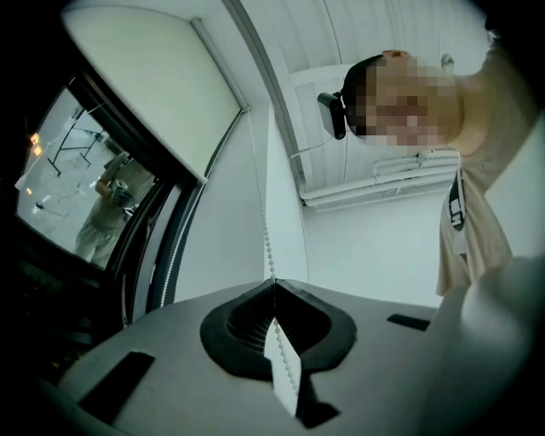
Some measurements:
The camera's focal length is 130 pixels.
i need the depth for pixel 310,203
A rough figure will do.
167 cm.
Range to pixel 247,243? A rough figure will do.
24 cm.
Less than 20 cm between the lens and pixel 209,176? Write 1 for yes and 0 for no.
0
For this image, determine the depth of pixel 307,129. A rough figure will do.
119 cm.
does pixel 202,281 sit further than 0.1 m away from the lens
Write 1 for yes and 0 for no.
1
